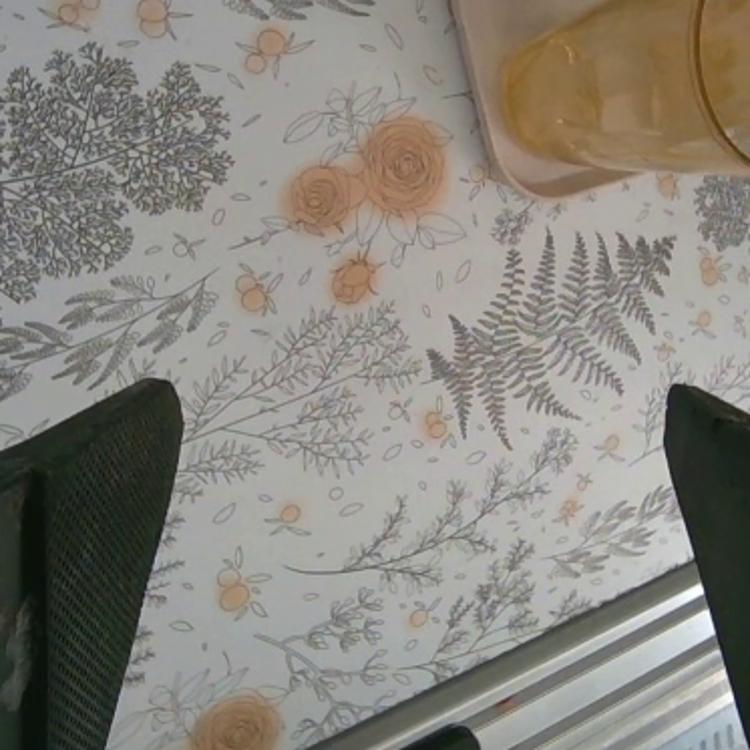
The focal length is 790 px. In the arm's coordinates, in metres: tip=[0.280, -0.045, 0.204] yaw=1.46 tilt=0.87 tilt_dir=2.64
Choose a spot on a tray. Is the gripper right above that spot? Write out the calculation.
Tray: pixel (503, 5)
Spot straight below the gripper: (228, 309)
Gap right in the picture ≈ 0.128 m
Gap up in the picture ≈ 0.136 m
Picture right, in the arm's axes = (cos(yaw), sin(yaw)) = (cos(1.46), sin(1.46)) = (0.111, 0.994)
Picture up, in the arm's axes = (-sin(yaw), cos(yaw)) = (-0.994, 0.111)
Move = gap right * picture right + gap up * picture up = 0.128 * (0.111, 0.994) + 0.136 * (-0.994, 0.111) = (-0.121, 0.142) m
Target = tip + move = (0.280, -0.045) + (-0.121, 0.142) = (0.159, 0.097) m
Distance to move = sqrt((-0.121)^2 + 0.142^2) = 0.187 m
Lined up (within 0.02 m)? 0.187 >= 0.02, so no
